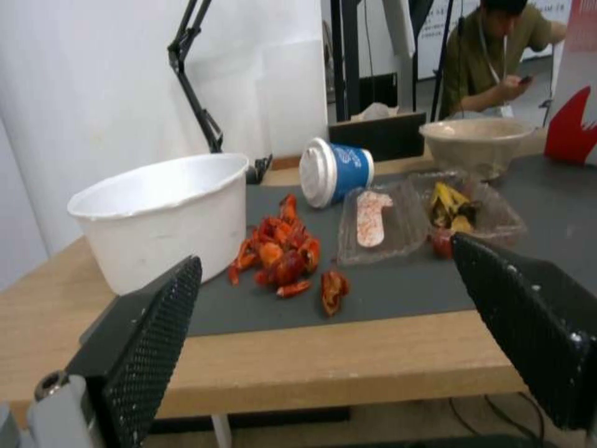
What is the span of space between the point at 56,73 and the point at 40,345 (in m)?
0.734

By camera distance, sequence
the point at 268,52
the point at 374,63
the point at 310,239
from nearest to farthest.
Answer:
the point at 310,239, the point at 268,52, the point at 374,63

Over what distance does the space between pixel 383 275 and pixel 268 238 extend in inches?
5.52

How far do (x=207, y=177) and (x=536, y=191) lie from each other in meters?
0.512

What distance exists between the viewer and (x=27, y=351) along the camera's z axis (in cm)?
31.4

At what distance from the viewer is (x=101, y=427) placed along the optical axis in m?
0.070

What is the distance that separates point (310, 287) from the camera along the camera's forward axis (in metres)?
0.332

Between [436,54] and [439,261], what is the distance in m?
2.294

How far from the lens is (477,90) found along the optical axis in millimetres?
1542

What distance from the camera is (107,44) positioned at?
0.783 metres

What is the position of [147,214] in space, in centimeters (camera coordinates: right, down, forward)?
(-15.1, -1.0, 30.4)

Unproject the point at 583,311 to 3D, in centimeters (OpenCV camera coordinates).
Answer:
(6.8, 1.5, 7.3)

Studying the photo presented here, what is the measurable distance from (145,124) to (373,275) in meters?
0.751

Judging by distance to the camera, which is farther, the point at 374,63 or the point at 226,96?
the point at 374,63

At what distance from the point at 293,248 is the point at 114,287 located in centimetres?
21.7

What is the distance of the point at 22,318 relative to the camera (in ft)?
1.209

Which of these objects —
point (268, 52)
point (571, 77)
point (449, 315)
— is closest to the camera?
point (449, 315)

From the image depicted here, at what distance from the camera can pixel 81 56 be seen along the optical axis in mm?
792

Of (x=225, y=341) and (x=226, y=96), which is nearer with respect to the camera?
(x=225, y=341)

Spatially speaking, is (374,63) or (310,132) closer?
(310,132)

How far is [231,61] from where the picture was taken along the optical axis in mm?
785

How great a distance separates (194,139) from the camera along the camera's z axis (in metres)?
0.840

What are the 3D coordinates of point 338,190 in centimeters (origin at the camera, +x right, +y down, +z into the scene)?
(6.7, -4.7, 50.3)
